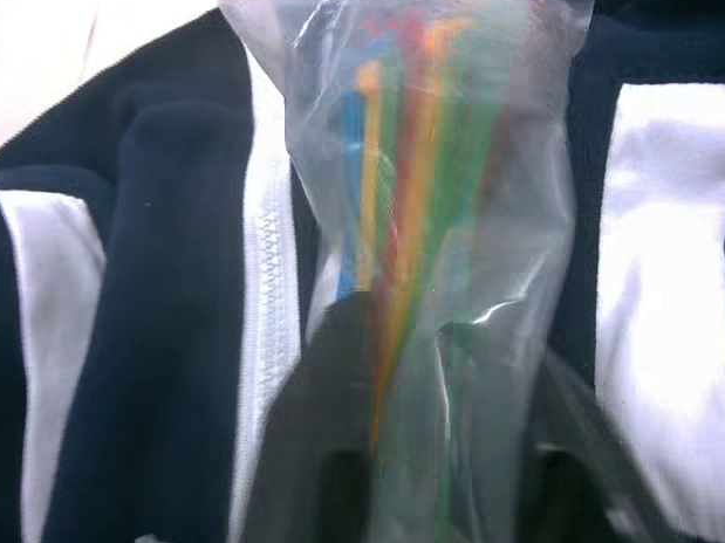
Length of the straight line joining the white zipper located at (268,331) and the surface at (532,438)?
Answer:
5.9 cm
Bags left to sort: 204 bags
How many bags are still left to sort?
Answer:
There are 204 bags left to sort.
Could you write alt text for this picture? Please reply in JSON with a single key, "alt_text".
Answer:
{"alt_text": "A clear plastic bag of thin, colorful sticks held in front of dark navy and white fabric, with dark gripper fingers at the bottom."}
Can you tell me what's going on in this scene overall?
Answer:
Dark gripper fingers reach up from the bottom of the view around a clear plastic bag of thin sticks in blue, yellow, orange, red and green. Behind it lies dark navy fabric with white panels and a white zipper, which looks like a piece of clothing. The picture is a bit blurry.
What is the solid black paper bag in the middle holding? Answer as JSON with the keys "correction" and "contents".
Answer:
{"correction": "The bag is clear plastic, not solid black paper.", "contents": "thin, colorful stick-like items"}
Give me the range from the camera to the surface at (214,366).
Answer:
10.3 cm
